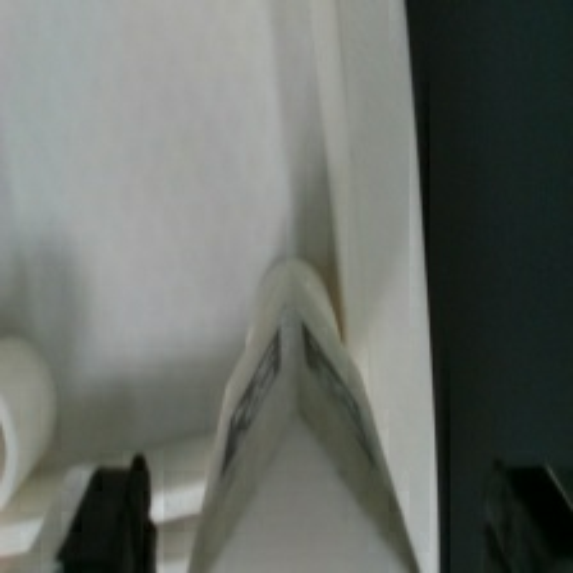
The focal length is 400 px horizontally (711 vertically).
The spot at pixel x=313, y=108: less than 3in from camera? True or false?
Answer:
false
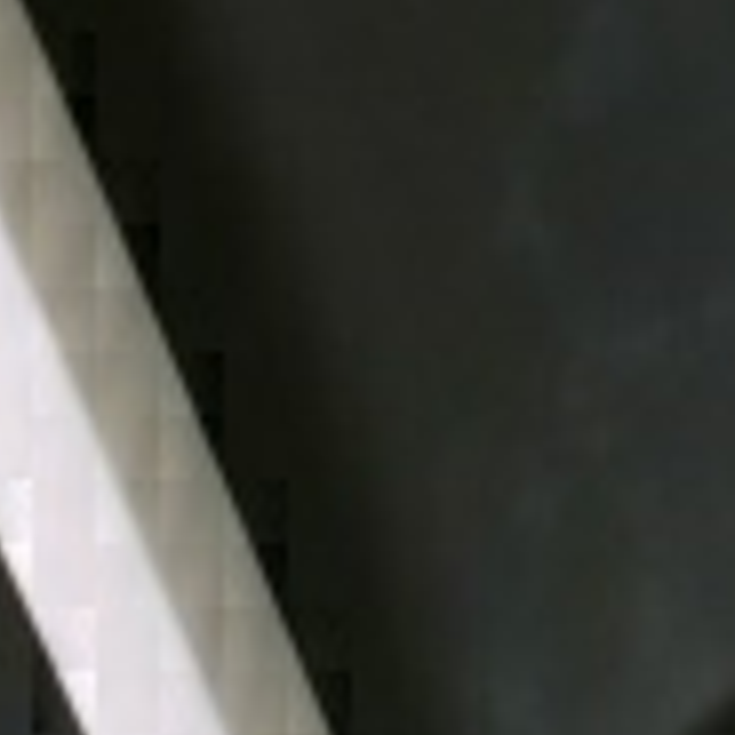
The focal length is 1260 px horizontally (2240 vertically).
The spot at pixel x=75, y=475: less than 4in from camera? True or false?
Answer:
false
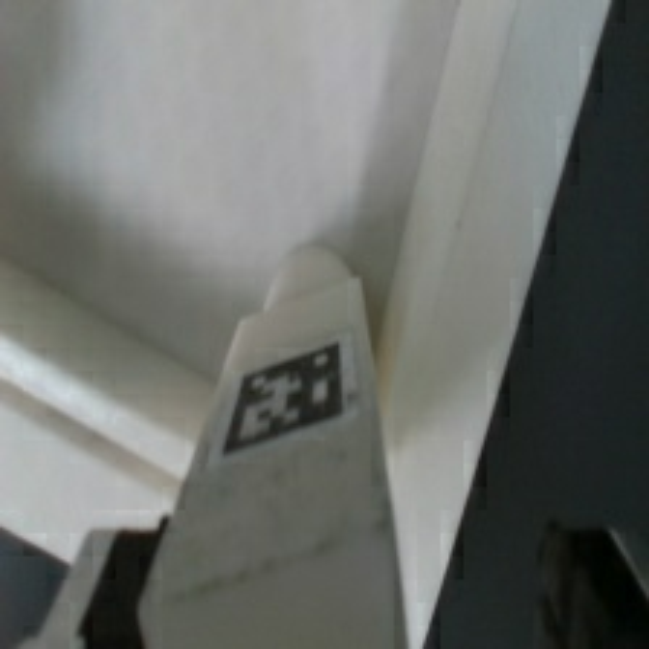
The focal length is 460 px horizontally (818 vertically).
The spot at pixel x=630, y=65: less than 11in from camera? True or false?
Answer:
true
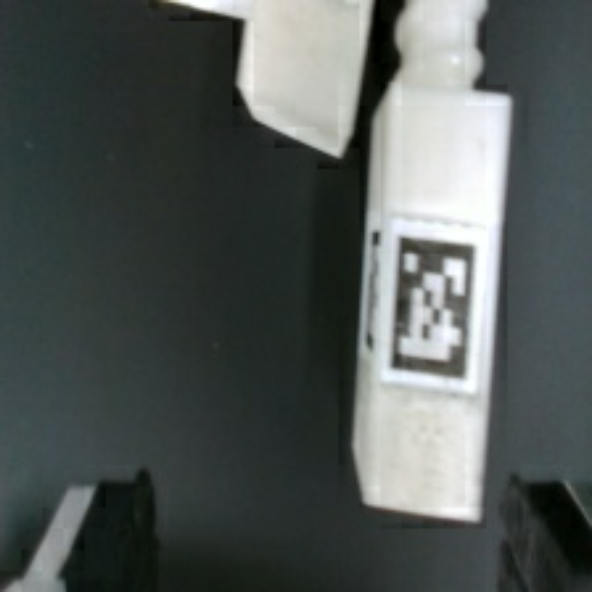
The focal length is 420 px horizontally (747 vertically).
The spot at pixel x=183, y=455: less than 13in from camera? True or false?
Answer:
true
